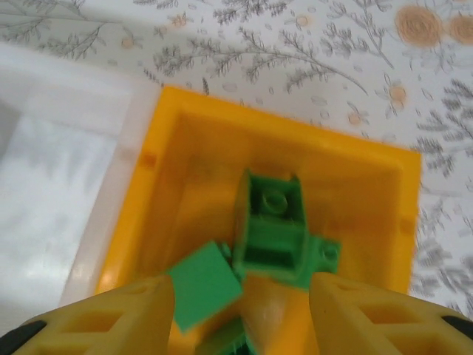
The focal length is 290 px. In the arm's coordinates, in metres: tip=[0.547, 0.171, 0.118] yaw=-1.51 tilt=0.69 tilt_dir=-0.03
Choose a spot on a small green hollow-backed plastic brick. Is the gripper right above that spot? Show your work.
Small green hollow-backed plastic brick: at (205, 284)
Going straight down, the gripper lands at: (233, 273)
Gap right in the image ≈ -0.014 m
Gap up in the image ≈ -0.005 m
Image right, in the arm's axes = (cos(yaw), sin(yaw)) = (cos(-1.51), sin(-1.51)) = (0.061, -0.998)
Image up, in the arm's axes = (-sin(yaw), cos(yaw)) = (0.998, 0.061)
Move = gap right · image right + gap up · image up = -0.014 · (0.061, -0.998) + (-0.005) · (0.998, 0.061) = (-0.006, 0.014) m
Target = tip + move = (0.547, 0.171) + (-0.006, 0.014) = (0.541, 0.185) m
Length of the move = √((-0.006)² + 0.014²) = 0.015 m
Lined up (within 0.02 m)? 0.015 < 0.02, so yes
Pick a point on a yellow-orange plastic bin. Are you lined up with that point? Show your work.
Yellow-orange plastic bin: at (360, 183)
Going straight down, the gripper lands at: (233, 273)
Gap right in the image ≈ 0.069 m
Gap up in the image ≈ 0.045 m
Image right, in the arm's axes = (cos(yaw), sin(yaw)) = (cos(-1.51), sin(-1.51)) = (0.061, -0.998)
Image up, in the arm's axes = (-sin(yaw), cos(yaw)) = (0.998, 0.061)
Move = gap right · image right + gap up · image up = 0.069 · (0.061, -0.998) + 0.045 · (0.998, 0.061) = (0.049, -0.066) m
Target = tip + move = (0.547, 0.171) + (0.049, -0.066) = (0.596, 0.105) m
Length of the move = √(0.049² + (-0.066)²) = 0.082 m
Lined up (within 0.02 m)? 0.082 ≥ 0.02, so no
